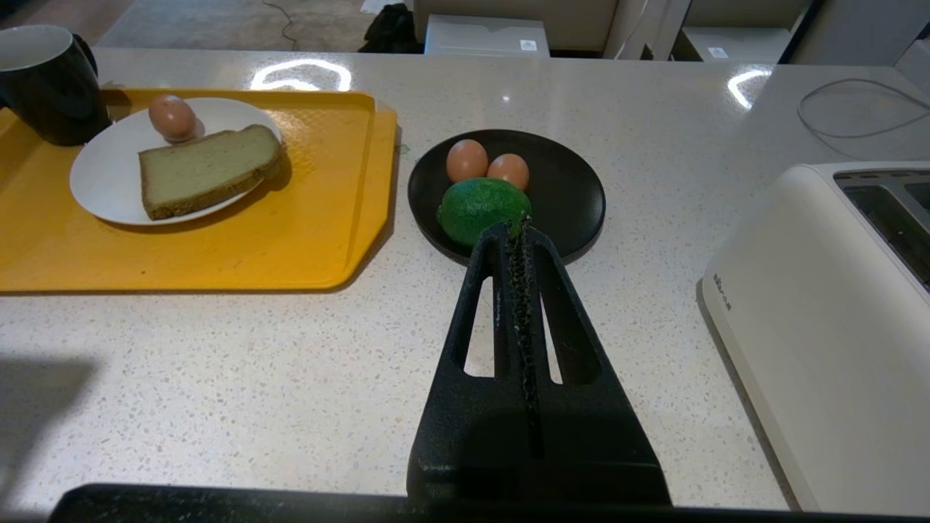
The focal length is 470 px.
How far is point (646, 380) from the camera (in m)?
0.380
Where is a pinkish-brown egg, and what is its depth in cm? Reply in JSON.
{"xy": [172, 117], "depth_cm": 48.9}
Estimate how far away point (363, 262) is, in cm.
43.7
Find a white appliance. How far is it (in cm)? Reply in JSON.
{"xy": [815, 285], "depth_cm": 29.3}
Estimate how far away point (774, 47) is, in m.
1.921
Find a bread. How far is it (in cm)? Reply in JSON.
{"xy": [198, 171], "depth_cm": 46.4}
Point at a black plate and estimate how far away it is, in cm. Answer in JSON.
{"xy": [567, 189], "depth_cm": 49.8}
